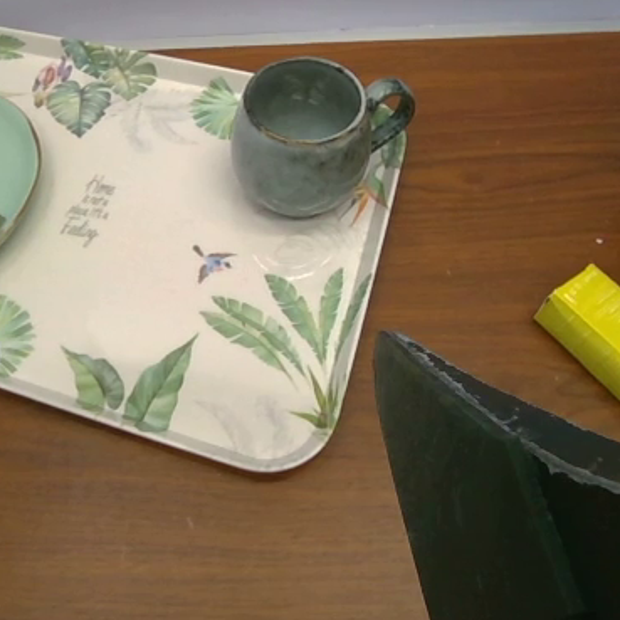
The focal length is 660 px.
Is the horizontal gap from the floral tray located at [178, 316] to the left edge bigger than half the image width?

no

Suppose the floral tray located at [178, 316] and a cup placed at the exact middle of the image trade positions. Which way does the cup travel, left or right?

left

